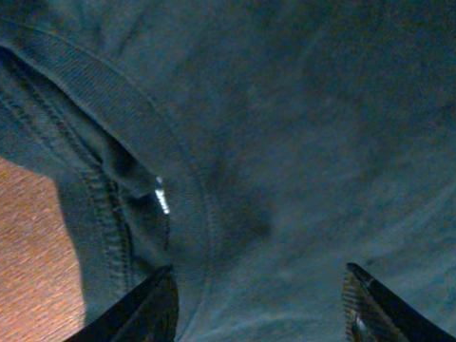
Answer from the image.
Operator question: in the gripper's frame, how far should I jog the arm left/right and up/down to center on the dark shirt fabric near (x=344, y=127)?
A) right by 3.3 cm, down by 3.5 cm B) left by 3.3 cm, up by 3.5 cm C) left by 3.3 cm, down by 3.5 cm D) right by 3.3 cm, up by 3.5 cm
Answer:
D
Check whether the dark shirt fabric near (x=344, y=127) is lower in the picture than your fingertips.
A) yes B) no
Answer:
B
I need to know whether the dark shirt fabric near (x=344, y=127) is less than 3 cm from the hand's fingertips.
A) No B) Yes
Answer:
A
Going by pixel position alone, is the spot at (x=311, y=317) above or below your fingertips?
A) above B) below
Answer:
B
